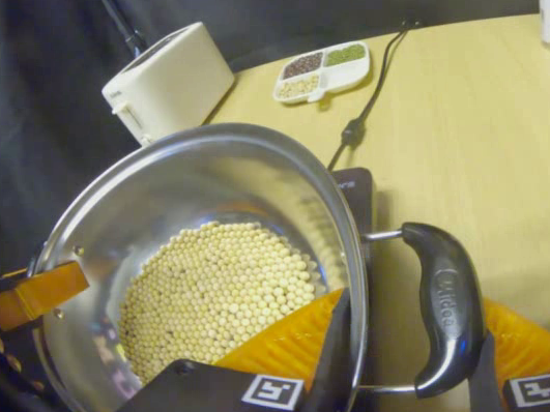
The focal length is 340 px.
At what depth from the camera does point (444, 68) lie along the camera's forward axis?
1.296 feet

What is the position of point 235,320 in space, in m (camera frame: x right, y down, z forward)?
(-0.031, 0.084, 0.211)

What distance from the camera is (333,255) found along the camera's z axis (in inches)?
7.30

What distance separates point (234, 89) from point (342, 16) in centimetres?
26.9

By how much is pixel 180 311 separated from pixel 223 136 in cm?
14.5

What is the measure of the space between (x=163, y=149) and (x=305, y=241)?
0.13m

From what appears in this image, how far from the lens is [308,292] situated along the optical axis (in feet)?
0.66

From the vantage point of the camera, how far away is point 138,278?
0.27m

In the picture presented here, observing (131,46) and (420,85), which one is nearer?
(420,85)

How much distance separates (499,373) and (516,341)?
0.067 ft

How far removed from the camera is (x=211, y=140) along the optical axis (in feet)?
0.74

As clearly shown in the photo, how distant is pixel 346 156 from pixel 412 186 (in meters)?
0.10

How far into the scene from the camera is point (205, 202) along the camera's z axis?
0.27 meters

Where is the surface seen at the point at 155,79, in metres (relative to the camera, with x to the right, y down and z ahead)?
(-0.198, -0.200, 0.458)

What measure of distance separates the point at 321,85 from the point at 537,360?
481 mm

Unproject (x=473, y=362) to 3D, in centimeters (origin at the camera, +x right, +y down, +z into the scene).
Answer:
(5.7, 6.1, 8.4)

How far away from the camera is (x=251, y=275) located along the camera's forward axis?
0.23 m

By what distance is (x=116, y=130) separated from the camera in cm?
61.9

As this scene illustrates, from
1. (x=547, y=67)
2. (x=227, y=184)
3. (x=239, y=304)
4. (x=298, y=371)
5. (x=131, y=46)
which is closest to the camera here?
(x=298, y=371)

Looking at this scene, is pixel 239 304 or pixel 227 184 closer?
pixel 239 304

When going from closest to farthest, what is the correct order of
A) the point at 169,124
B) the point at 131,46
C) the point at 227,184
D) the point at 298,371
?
1. the point at 298,371
2. the point at 227,184
3. the point at 169,124
4. the point at 131,46

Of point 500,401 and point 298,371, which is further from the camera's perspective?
point 298,371

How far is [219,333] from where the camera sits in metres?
0.21
